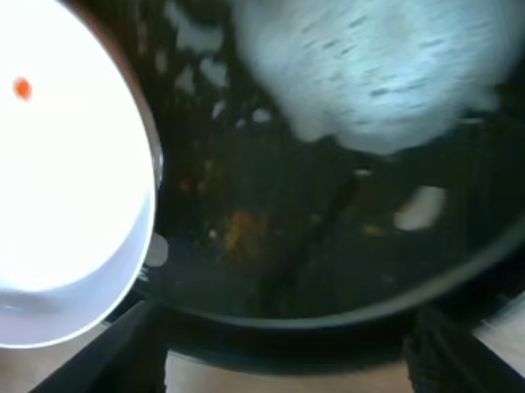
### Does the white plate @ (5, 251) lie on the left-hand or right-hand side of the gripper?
left

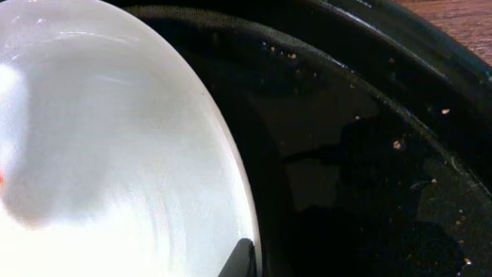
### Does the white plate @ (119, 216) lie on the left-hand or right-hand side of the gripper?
left

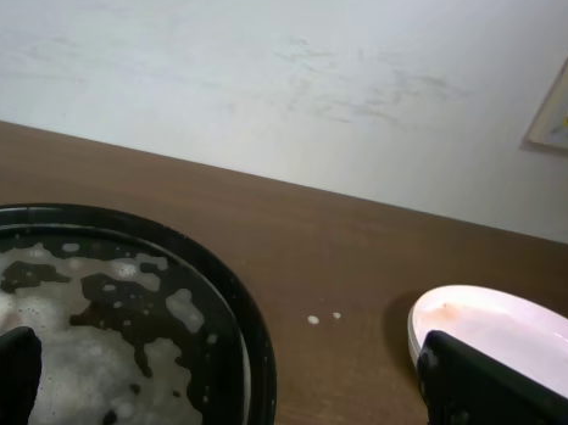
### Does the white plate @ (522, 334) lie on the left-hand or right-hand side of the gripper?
right

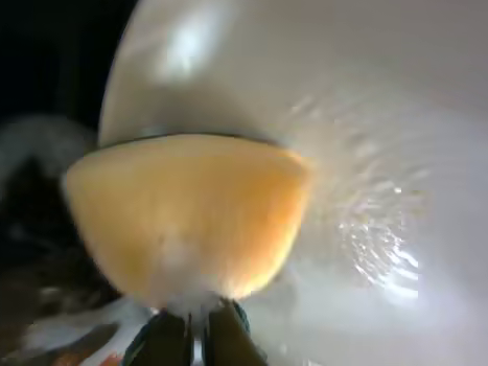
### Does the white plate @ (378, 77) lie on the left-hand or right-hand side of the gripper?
right

